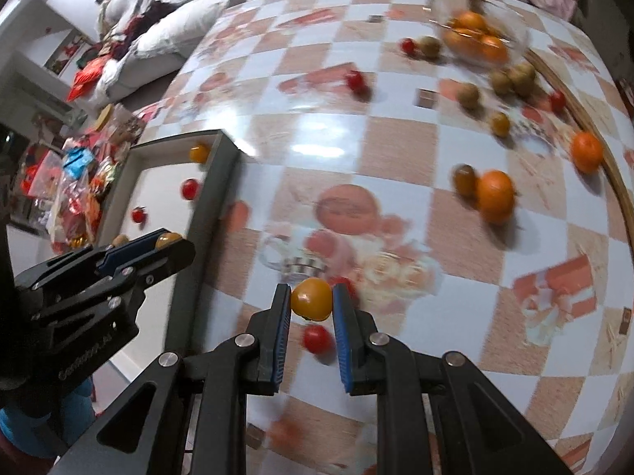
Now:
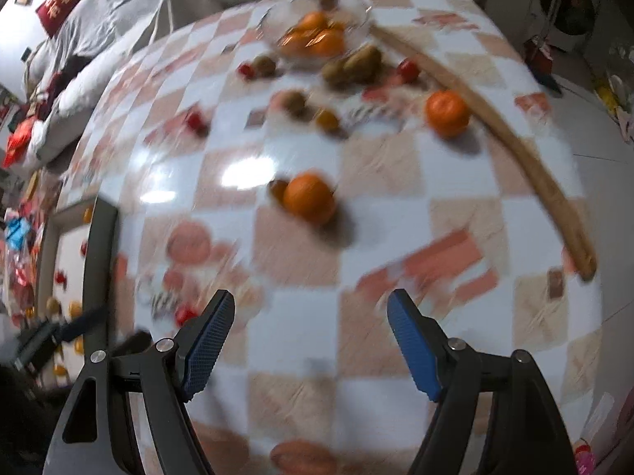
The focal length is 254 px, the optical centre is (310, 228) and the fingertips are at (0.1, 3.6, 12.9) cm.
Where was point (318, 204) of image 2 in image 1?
[509, 205]
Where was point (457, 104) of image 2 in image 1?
[597, 147]
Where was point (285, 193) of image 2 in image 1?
[478, 185]
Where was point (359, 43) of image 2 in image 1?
[518, 59]
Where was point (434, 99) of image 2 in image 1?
[580, 136]
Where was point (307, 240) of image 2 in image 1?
[478, 234]
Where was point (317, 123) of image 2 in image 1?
[491, 124]
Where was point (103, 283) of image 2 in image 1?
[209, 230]
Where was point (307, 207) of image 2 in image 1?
[501, 206]
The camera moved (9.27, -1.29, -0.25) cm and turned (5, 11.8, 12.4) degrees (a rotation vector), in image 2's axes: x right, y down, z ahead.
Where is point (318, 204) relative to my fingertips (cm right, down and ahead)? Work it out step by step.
In image 1: (509, 205)
Lens distortion: too large to triangulate
Depth by eye: about 15.7 cm
Right of the camera = (x - centre x) * depth / focal length = (318 - 310) * 15.7 / 254 = 0.5 cm
Down from the camera = (y - centre y) * depth / focal length = (204 - 228) * 15.7 / 254 = -1.5 cm
Offset = (right, down, depth) - fingertips = (0.5, -1.5, 15.7) - (0.1, 3.6, 12.9) = (0.4, -5.1, 2.8) cm
If I closed now, would that point be between the fingertips? no
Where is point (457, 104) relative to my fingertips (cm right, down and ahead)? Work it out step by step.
In image 1: (597, 147)
Lens distortion: too large to triangulate
Depth by eye: about 15.5 cm
Right of the camera: about 11.4 cm
Down from the camera: about -9.6 cm
Offset = (right, down, depth) - fingertips = (11.4, -9.6, 15.5) - (0.1, 3.6, 12.9) = (11.3, -13.2, 2.6) cm
If I closed now, would that point be between the fingertips? no
